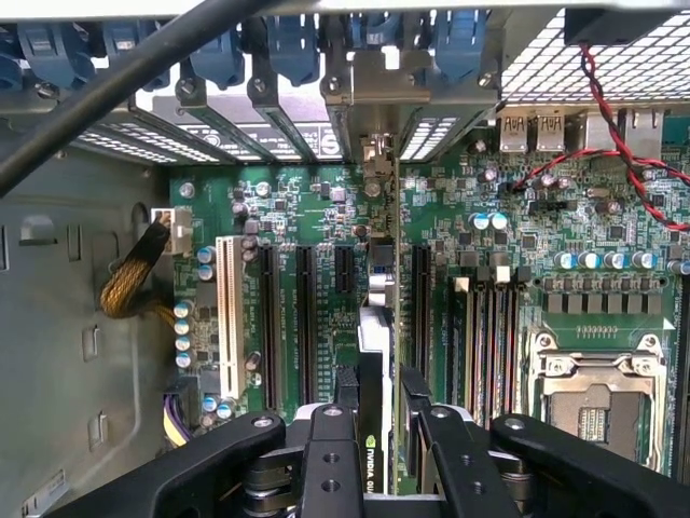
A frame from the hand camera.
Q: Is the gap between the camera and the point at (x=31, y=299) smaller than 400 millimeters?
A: Yes.
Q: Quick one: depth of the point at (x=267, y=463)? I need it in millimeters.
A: It's roughly 95 millimeters from the lens.
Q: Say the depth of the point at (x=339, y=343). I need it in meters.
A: The point at (x=339, y=343) sits about 0.232 meters away.
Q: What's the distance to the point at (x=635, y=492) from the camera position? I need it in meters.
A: 0.074 meters.
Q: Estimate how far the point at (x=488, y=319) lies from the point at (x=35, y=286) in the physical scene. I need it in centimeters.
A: Best guess: 20.1 centimeters.
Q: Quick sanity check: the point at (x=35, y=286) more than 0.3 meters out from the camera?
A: No.
